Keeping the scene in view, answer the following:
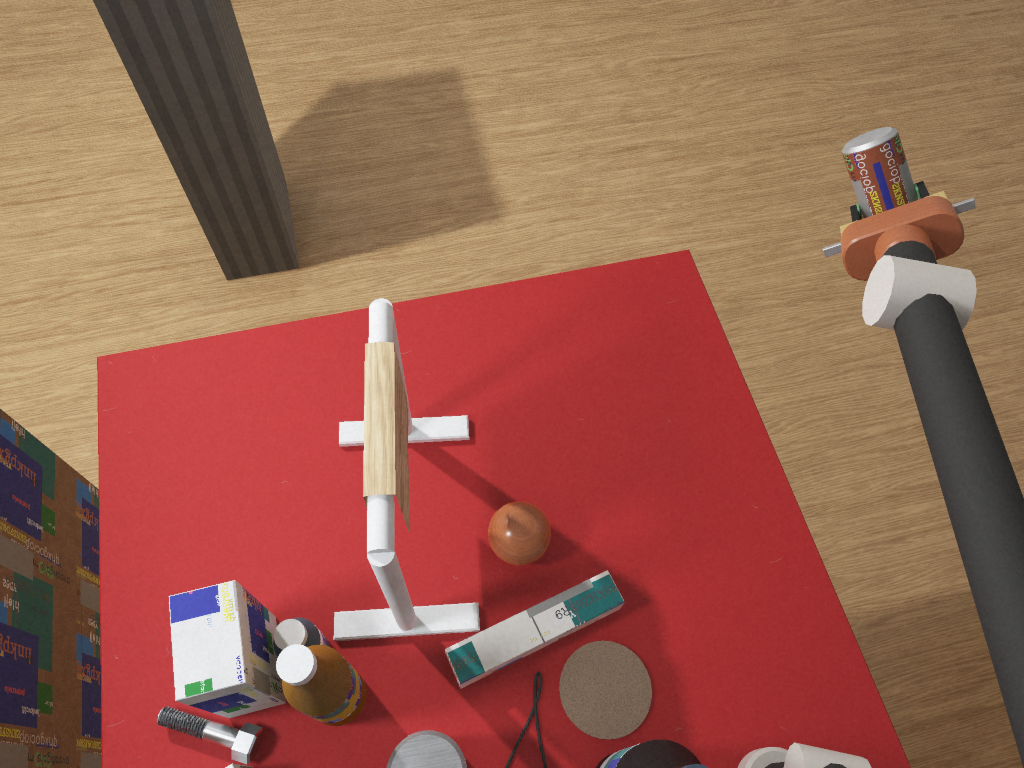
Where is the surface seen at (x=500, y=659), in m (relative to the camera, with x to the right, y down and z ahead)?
(-0.012, 0.291, 0.838)

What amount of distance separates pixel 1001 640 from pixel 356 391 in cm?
76.3

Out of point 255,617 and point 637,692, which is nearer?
point 255,617

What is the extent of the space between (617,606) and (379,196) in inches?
66.44

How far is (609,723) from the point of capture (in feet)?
2.772

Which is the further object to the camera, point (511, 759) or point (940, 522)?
point (940, 522)

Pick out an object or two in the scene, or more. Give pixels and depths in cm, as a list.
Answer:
- box [224, 651]: 70.6 cm
- bottle [321, 683]: 69.0 cm

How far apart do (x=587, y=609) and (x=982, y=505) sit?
0.477 metres

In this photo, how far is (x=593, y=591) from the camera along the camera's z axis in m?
0.875

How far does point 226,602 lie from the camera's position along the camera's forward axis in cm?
72.6

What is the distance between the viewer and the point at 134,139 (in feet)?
7.690

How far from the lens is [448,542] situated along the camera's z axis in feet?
3.060

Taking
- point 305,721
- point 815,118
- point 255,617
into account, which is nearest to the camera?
point 255,617

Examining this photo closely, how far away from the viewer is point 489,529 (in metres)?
0.895

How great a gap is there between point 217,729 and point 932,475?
175.8cm

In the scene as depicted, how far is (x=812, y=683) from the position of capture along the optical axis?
2.874ft

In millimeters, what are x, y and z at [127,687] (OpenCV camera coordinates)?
(-410, 323, 846)

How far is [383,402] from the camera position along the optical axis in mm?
683
